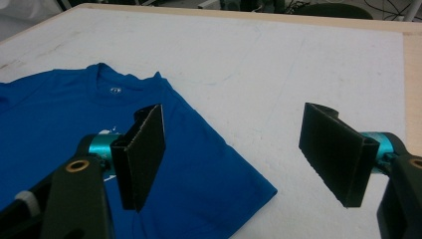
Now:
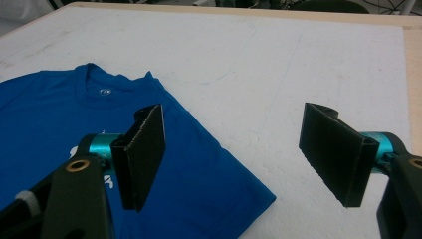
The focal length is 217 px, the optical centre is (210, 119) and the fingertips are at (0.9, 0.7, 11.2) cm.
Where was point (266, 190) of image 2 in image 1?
[268, 184]
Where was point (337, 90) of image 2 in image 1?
[338, 92]
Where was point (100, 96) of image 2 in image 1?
[110, 94]
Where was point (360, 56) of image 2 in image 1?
[361, 60]
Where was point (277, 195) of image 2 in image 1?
[278, 189]
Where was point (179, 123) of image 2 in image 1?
[186, 121]
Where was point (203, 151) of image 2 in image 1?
[209, 148]
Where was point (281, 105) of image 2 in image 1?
[283, 105]
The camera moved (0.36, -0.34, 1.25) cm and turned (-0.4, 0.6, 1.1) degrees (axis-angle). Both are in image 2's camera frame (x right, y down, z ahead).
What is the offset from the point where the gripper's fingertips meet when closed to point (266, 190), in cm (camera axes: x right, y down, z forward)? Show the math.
Match in image 1: (268, 184)
Lens distortion: small
Without the rotation = (268, 184) rotated by (0.4, -0.6, -1.1) degrees = (267, 181)
Shift in y = 181 - 190 = -9 px, too small to triangulate
Depth ≈ 16.6 cm
Right of the camera = (x - centre x) × depth / focal length = (266 - 210) × 16.6 / 217 = 4.3 cm
Down from the camera = (y - centre y) × depth / focal length = (190 - 119) × 16.6 / 217 = 5.4 cm
Offset = (right, down, depth) - fingertips = (4.3, 5.4, 16.6) - (0.9, 0.7, 11.2) = (3.4, 4.7, 5.4) cm
Would closing now pinch that exact spot? no
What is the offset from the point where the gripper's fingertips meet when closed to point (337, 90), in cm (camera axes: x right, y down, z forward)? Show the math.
Match in image 1: (338, 92)
Lens distortion: small
Without the rotation = (338, 92) rotated by (0.4, -0.6, -1.1) degrees = (335, 88)
Shift in x = 335 - 337 = -2 px, too small to triangulate
Depth ≈ 23.6 cm
Right of the camera ≈ 14.0 cm
Down from the camera ≈ -3.2 cm
Offset = (right, down, depth) - fingertips = (14.0, -3.2, 23.6) - (0.9, 0.7, 11.2) = (13.1, -3.9, 12.4) cm
Would closing now pinch that exact spot? no
